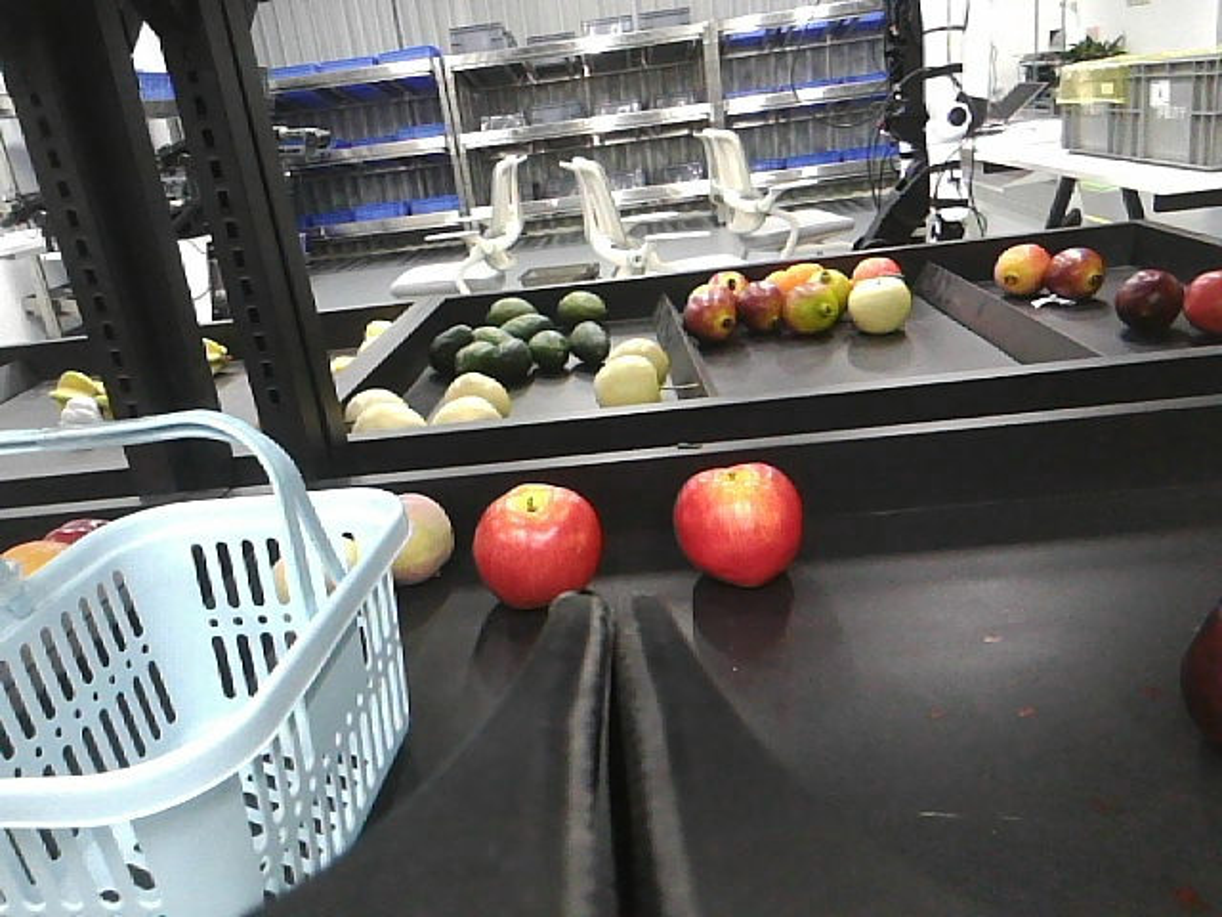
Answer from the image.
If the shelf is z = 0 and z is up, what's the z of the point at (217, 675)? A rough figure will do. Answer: It's 4 cm up.
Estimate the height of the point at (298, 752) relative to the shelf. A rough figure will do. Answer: Its height is 10 cm.
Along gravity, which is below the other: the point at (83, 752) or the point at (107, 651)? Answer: The point at (83, 752) is lower.
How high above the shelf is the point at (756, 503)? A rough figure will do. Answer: Its height is 7 cm.
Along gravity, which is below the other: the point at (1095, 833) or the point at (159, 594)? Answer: The point at (1095, 833) is lower.
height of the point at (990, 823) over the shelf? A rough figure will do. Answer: It's 0 cm up.
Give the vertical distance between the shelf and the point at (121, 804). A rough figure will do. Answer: It's 15 cm up.
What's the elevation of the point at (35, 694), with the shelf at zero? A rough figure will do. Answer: Its height is 10 cm.
